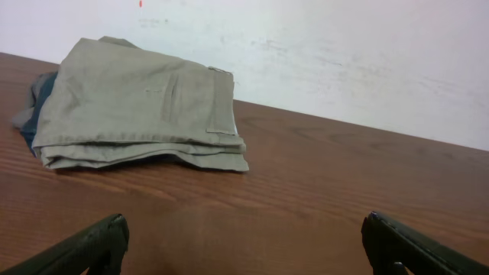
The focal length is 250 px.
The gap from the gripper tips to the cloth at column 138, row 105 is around 30.9 centimeters.
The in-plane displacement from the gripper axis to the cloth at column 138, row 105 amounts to 15.3 centimeters to the left and 4.2 centimeters down.
